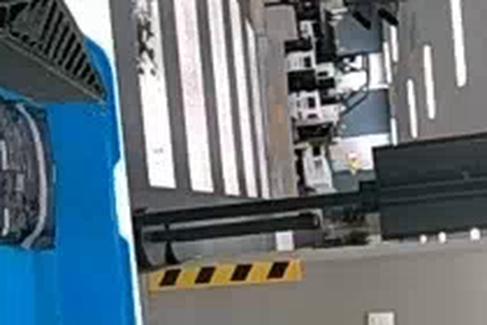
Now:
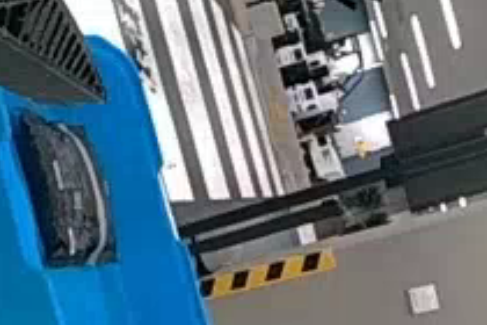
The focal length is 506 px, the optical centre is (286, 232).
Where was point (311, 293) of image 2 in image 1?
[274, 300]
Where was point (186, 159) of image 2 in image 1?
[175, 146]
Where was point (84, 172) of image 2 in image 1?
[32, 156]
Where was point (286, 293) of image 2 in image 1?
[248, 296]
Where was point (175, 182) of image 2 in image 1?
[159, 167]
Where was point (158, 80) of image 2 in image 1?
[161, 63]
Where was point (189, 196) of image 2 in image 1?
[171, 183]
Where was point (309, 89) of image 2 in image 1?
[313, 98]
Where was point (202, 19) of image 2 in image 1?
[217, 10]
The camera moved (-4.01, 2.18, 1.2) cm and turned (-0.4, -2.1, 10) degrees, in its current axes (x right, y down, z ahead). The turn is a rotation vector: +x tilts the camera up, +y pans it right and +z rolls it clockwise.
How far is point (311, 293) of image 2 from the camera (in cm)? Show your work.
Match in image 1: (274, 300)
Lens distortion: small
Corrected for the turn = (274, 300) rotated by (0.4, 2.1, -10) degrees = (304, 296)
Disparity in x = 304 - 311 = -7 px, too small to triangulate
Depth ≈ 252.4 cm
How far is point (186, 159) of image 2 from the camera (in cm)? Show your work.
Match in image 1: (175, 146)
Lens distortion: small
Corrected for the turn = (175, 146) rotated by (0.4, 2.1, -10) degrees = (181, 162)
Disparity in x = 181 - 186 = -5 px, too small to triangulate
Depth ≈ 312.5 cm
